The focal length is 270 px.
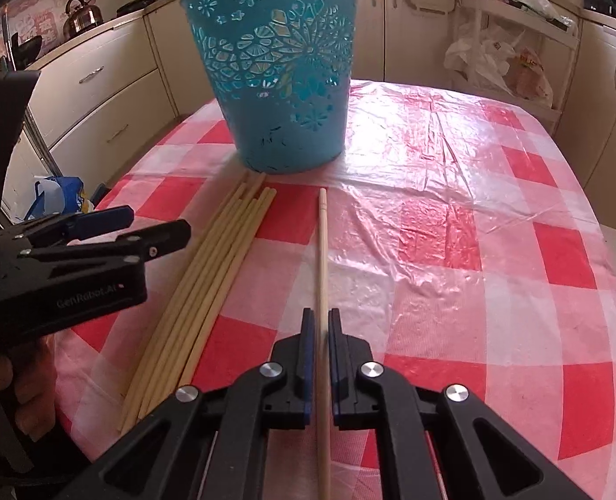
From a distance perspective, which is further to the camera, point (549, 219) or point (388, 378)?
point (549, 219)

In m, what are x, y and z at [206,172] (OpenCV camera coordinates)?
(-0.096, -0.073, 0.234)

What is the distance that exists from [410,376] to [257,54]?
0.647ft

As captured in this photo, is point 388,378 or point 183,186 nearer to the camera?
point 388,378

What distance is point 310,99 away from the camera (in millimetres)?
167

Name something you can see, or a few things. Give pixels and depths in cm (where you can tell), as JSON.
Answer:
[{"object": "teal cut-out bucket", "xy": [281, 72], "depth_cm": 14.4}, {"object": "kettle", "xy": [81, 15]}]

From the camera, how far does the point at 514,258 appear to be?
0.460 feet

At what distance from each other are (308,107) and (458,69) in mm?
769

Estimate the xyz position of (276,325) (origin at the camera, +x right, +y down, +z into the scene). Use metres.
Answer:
(-0.017, 0.040, 0.137)

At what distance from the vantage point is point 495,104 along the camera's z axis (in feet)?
0.911

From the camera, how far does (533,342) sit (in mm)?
105

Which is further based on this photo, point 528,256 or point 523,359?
point 528,256

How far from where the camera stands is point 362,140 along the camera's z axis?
0.777ft

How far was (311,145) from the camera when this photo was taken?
0.200 meters

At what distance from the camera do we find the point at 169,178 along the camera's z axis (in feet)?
0.782

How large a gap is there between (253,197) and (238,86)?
0.086m

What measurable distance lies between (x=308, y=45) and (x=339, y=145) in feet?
0.326

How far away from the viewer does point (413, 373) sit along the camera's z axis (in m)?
0.112
